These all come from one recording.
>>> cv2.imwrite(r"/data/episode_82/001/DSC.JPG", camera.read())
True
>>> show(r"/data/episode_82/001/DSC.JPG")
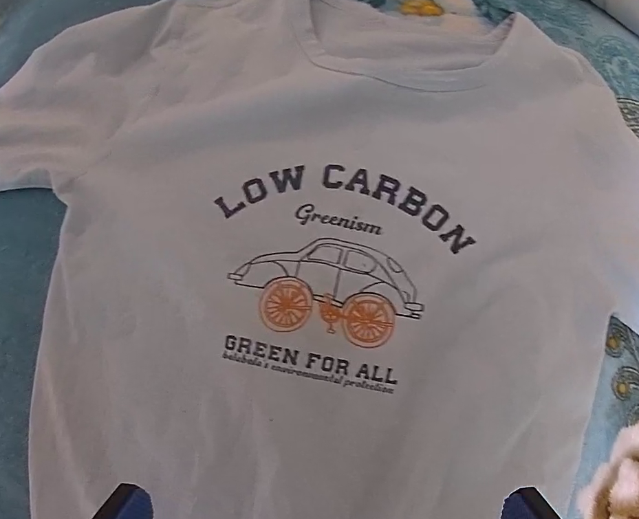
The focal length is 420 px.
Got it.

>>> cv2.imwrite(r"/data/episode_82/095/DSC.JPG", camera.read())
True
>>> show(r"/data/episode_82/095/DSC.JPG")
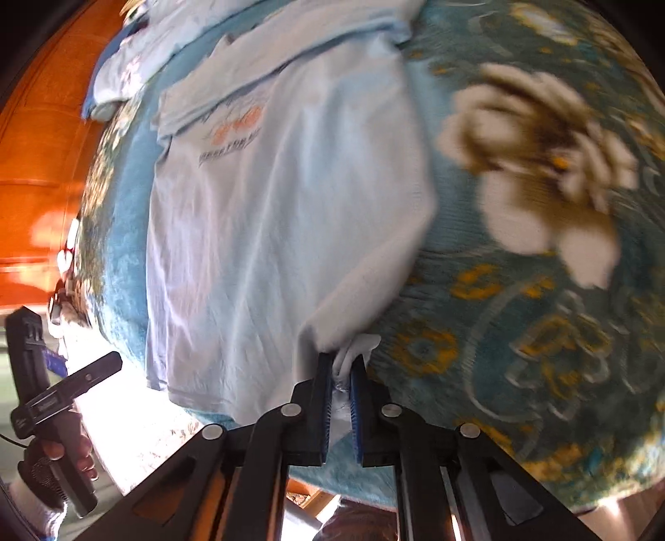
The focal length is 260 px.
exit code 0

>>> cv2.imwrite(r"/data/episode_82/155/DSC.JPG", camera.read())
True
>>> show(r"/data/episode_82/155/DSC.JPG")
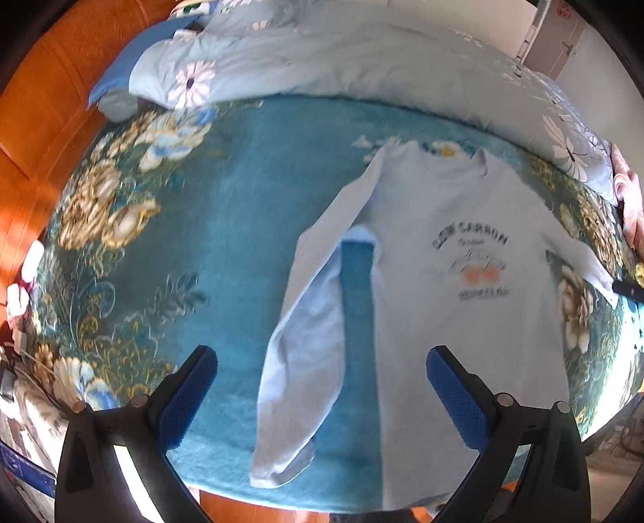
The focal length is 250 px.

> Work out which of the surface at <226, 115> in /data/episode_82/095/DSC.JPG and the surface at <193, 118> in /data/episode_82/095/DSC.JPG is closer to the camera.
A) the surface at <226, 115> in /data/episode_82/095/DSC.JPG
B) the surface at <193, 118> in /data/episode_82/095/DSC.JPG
A) the surface at <226, 115> in /data/episode_82/095/DSC.JPG
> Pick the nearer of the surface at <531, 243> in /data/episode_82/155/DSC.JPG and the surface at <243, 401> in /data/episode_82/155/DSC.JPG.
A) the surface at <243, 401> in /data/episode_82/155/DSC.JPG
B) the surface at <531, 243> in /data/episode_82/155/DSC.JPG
A) the surface at <243, 401> in /data/episode_82/155/DSC.JPG
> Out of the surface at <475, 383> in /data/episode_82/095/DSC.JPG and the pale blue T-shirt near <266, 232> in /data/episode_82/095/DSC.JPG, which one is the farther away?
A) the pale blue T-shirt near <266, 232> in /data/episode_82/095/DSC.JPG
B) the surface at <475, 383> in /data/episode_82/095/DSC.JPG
A) the pale blue T-shirt near <266, 232> in /data/episode_82/095/DSC.JPG
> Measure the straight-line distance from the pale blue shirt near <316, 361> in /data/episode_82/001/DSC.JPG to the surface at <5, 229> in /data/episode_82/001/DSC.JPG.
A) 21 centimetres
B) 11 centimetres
A) 21 centimetres
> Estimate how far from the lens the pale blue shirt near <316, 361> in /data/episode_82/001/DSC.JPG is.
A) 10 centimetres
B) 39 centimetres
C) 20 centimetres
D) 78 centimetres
C) 20 centimetres
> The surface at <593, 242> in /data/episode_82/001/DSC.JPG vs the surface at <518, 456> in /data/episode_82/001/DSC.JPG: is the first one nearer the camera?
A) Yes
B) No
B) No
